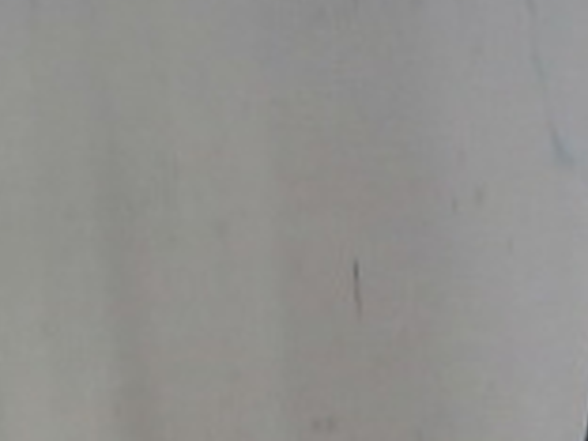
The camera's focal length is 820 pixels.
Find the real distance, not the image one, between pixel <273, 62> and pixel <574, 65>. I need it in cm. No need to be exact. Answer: The straight-line distance between pixel <273, 62> and pixel <574, 65> is 9 cm.
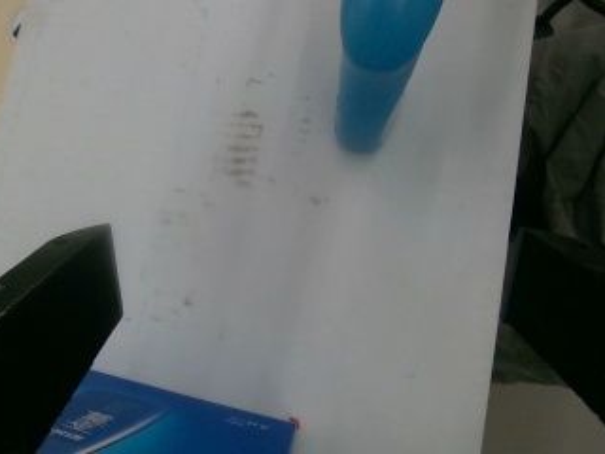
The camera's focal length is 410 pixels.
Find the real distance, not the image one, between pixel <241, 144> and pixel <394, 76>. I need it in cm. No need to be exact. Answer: The straight-line distance between pixel <241, 144> and pixel <394, 76> is 18 cm.
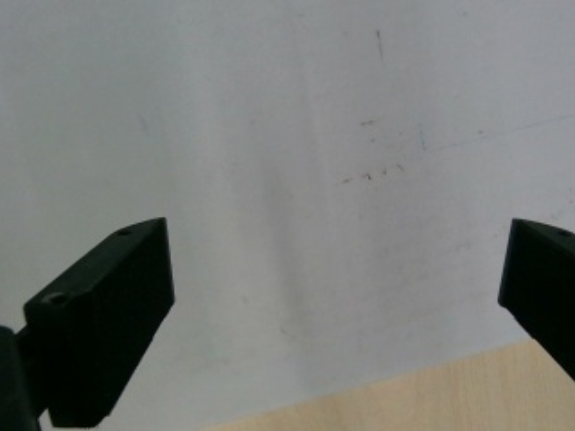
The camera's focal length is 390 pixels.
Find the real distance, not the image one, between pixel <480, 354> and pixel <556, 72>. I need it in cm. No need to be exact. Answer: The straight-line distance between pixel <480, 354> and pixel <556, 72> is 16 cm.
